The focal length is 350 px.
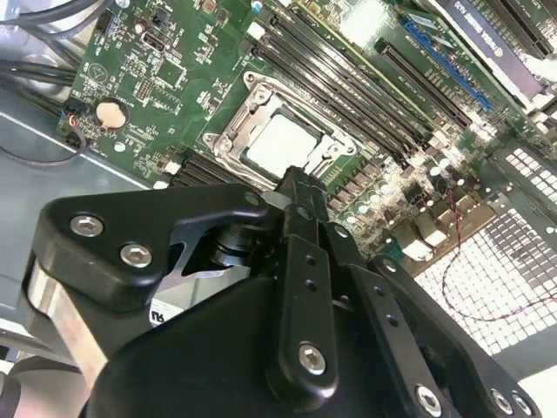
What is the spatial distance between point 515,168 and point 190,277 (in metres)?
0.256

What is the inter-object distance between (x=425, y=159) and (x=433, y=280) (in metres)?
0.102

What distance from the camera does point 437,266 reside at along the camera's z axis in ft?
0.964

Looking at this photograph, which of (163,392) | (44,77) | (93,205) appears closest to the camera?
(163,392)

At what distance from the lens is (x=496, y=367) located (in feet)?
0.283

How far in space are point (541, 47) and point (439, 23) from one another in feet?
0.394

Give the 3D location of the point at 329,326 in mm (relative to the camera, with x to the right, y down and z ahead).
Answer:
(11, 25, 72)

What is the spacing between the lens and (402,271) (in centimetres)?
11.6

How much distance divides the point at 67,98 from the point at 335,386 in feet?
0.929

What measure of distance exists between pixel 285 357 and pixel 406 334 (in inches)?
1.35

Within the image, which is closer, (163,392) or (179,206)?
(163,392)

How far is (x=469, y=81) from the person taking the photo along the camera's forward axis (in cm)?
21.5

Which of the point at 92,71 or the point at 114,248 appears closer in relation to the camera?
the point at 114,248

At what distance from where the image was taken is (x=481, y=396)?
76 millimetres

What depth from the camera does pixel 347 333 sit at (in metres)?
0.082

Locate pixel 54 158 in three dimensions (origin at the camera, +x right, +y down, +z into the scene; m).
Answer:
(-0.158, -0.035, 0.242)

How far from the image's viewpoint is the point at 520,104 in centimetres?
18.0

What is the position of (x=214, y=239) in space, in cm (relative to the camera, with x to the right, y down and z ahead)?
(-1.9, 1.0, 10.6)

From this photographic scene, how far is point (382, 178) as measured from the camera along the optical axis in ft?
0.941

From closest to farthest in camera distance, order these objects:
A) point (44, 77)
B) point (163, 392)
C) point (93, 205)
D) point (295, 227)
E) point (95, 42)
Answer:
point (163, 392) < point (93, 205) < point (295, 227) < point (95, 42) < point (44, 77)

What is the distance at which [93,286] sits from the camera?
0.065 m

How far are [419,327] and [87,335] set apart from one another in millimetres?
84

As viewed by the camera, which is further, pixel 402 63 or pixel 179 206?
pixel 402 63
